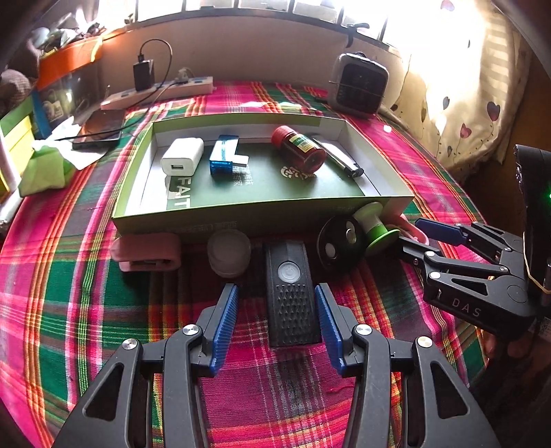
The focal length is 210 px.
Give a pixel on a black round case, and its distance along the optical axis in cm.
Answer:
(339, 246), 13.7 cm

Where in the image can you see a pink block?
(146,251)

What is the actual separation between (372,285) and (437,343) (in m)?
0.08

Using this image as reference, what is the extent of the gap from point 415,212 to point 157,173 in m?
0.28

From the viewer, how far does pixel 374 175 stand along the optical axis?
0.702 feet

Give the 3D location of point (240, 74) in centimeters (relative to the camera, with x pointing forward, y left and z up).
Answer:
(44.1, 9.2, 42.2)

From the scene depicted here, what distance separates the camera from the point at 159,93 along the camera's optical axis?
312 millimetres

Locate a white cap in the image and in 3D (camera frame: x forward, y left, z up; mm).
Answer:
(228, 253), at (125, 28, -11)

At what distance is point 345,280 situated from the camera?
0.475 feet

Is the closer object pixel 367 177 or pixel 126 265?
pixel 126 265

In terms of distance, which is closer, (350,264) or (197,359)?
(197,359)

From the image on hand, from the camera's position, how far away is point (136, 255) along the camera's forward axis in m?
0.11

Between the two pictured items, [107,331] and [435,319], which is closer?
[107,331]

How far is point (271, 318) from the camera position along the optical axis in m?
0.10

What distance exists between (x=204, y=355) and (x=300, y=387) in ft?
0.21

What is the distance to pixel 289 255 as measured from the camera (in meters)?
0.12

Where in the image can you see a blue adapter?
(224, 159)

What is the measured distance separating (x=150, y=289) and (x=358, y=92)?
0.46 metres

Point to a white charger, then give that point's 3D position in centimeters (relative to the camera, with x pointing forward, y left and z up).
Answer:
(182, 157), at (16.6, 8.2, 6.8)

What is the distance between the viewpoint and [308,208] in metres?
0.14

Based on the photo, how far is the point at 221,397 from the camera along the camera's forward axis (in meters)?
0.09

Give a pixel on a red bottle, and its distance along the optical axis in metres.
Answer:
(297,149), 0.189 metres

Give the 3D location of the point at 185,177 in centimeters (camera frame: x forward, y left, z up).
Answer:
(18.0, 8.3, 5.3)
